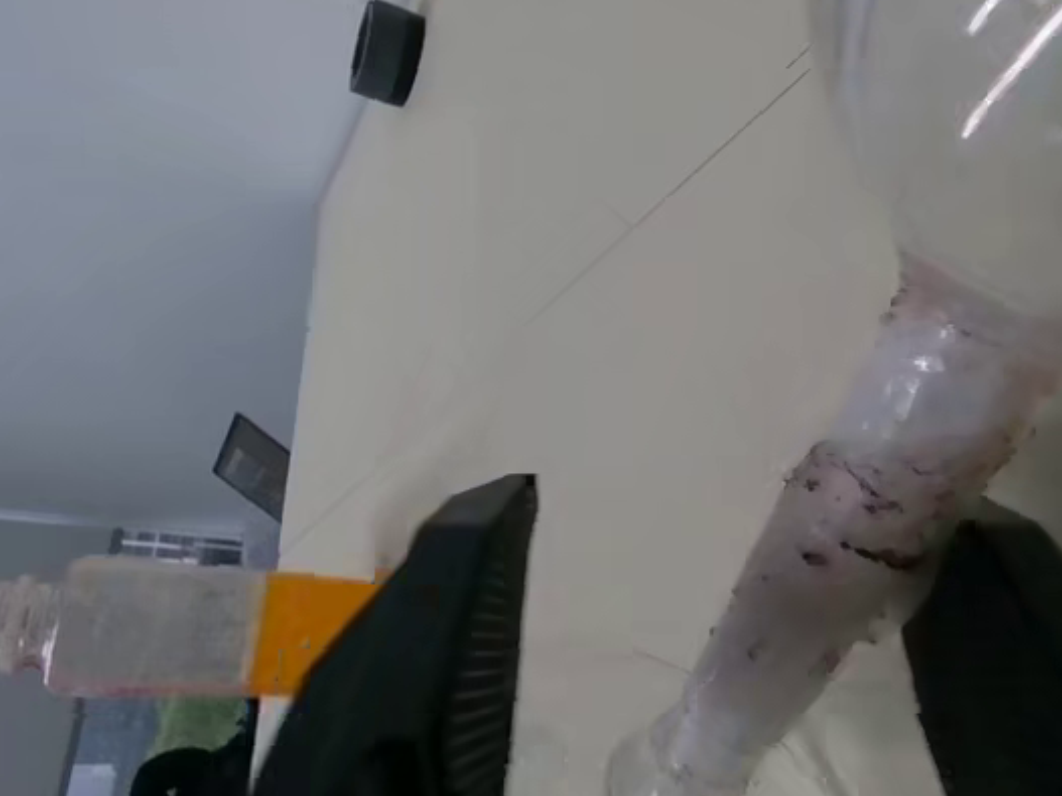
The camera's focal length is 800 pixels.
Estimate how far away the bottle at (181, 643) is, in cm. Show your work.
True span ~ 5.5 cm
Endpoints: (181, 565), (181, 694)
Span in the image = 694 - 565 = 129 px
Distance = focal length * true span / span in the image = 800 * 5.5 / 129 = 34.1 cm
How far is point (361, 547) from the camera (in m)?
0.46
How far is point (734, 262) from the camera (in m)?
0.18
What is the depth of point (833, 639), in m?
0.09
